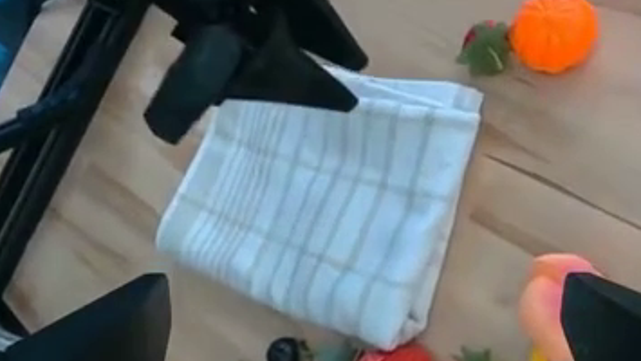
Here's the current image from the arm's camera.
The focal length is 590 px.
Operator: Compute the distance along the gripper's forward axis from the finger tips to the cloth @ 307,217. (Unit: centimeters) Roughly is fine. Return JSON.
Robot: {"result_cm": 30}
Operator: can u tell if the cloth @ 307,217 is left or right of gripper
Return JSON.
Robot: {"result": "left"}
